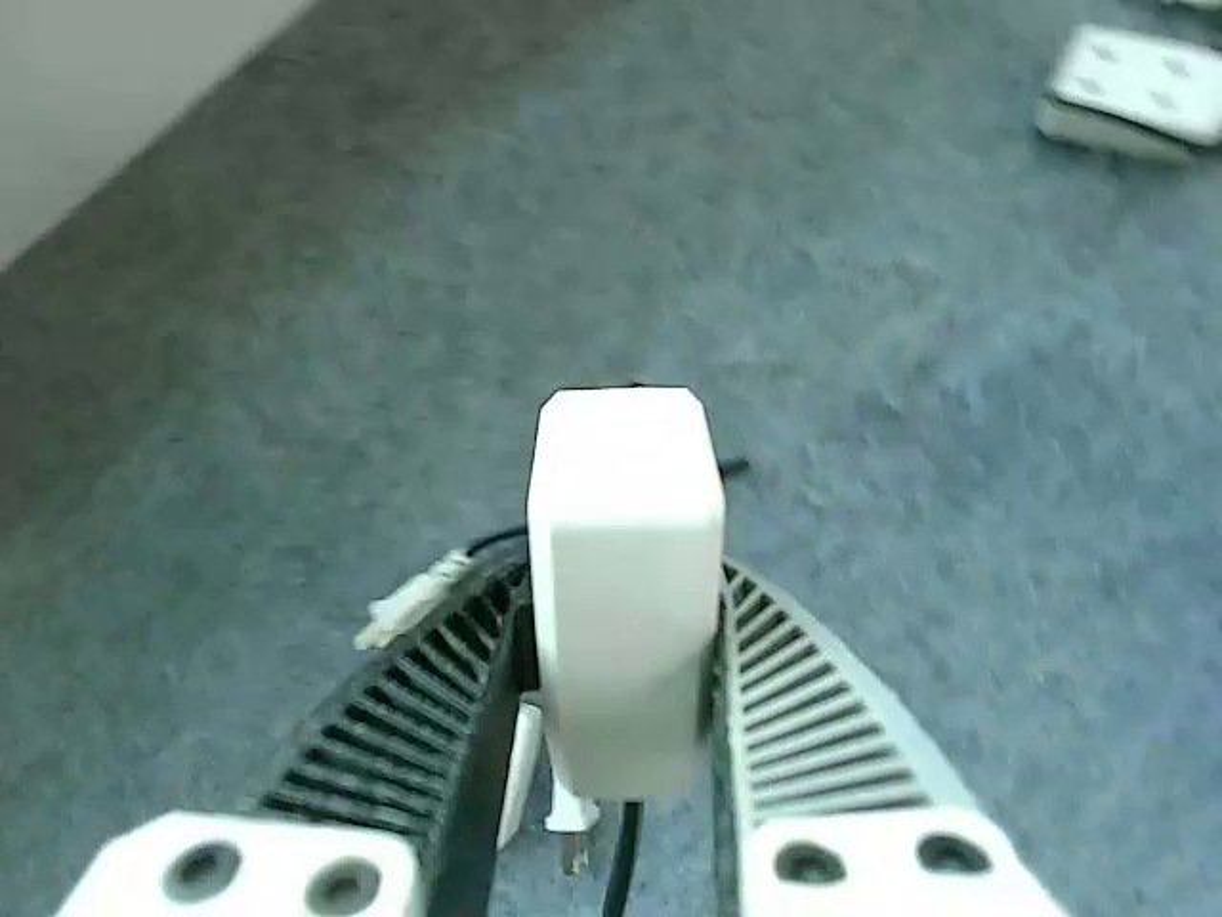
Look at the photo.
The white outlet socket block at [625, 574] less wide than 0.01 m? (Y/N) N.
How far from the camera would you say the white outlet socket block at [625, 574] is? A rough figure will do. 0.11 m.
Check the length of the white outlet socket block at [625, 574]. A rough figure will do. 0.06 m.
